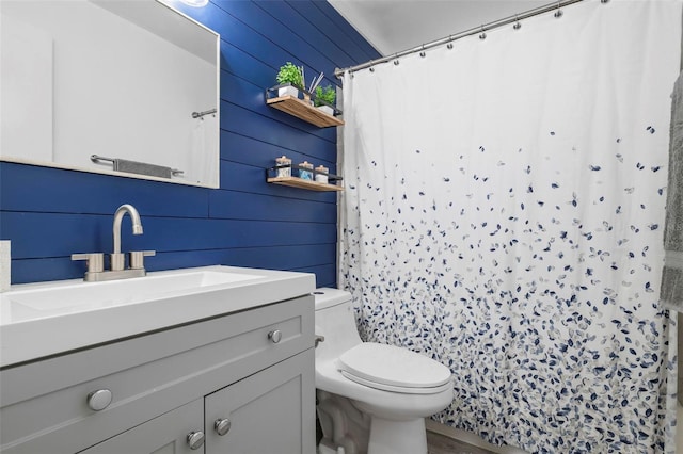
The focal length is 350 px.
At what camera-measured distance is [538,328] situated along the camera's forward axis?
5.27 ft

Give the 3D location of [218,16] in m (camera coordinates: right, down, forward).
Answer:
(-0.52, -0.89, 1.50)

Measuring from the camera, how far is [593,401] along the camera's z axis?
4.90 ft

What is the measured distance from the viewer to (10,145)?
0.94m

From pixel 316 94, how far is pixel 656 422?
208cm

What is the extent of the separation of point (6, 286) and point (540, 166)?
1.90 meters

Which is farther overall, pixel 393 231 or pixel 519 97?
pixel 393 231

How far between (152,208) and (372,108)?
137 cm

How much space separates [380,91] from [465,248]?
1.03 meters

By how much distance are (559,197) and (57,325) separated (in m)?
1.75

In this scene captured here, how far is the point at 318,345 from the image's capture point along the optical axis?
168 cm

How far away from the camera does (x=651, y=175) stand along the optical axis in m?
1.37

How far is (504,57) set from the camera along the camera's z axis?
5.55ft

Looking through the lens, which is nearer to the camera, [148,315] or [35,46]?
[148,315]

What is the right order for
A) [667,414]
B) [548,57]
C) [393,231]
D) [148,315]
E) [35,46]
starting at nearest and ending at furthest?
1. [148,315]
2. [35,46]
3. [667,414]
4. [548,57]
5. [393,231]

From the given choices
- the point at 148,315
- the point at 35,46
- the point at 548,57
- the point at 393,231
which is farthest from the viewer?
the point at 393,231

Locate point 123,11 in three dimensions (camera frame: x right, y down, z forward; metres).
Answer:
(-0.74, -0.73, 1.20)

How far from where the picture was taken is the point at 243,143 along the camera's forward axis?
161 centimetres

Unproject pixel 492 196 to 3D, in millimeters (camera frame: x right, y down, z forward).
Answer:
(732, -147, 1718)

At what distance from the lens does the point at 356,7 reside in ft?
7.64

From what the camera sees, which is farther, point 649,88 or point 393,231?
point 393,231

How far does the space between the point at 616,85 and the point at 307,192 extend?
1479 millimetres

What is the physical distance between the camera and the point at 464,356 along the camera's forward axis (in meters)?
1.79
